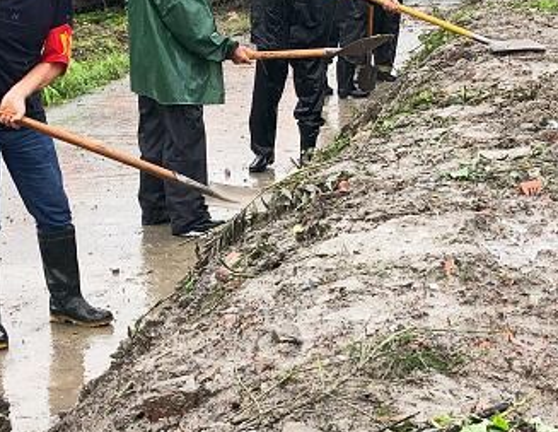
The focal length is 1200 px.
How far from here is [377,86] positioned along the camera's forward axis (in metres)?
11.7

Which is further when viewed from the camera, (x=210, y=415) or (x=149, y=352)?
(x=149, y=352)

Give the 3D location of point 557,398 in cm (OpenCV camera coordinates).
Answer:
(70, 45, 304)

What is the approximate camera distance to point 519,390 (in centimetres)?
308

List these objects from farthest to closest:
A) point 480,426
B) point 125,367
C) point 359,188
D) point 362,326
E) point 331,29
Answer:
1. point 331,29
2. point 359,188
3. point 125,367
4. point 362,326
5. point 480,426

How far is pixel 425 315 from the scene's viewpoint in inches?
143

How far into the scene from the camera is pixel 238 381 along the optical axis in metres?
3.40

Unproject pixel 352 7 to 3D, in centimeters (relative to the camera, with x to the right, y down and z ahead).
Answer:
(62, -177, 1011)

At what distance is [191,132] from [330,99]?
15.2 feet

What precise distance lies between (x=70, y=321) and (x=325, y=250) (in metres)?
1.48

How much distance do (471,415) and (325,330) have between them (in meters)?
0.86

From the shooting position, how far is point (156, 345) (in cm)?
443

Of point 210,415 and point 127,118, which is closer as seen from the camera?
point 210,415

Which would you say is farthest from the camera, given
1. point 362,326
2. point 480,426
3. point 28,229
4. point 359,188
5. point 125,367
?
point 28,229

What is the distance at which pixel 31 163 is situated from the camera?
5.40 m

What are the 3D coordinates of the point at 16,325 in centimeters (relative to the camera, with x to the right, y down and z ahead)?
(-119, 49, 546)

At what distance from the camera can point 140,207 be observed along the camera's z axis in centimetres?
715

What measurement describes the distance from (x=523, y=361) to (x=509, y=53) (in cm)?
549

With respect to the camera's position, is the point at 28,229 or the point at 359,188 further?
the point at 28,229

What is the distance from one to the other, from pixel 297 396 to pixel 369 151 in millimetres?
3195

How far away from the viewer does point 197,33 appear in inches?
256

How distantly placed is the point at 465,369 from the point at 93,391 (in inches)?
62.4

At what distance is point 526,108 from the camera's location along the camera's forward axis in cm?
633
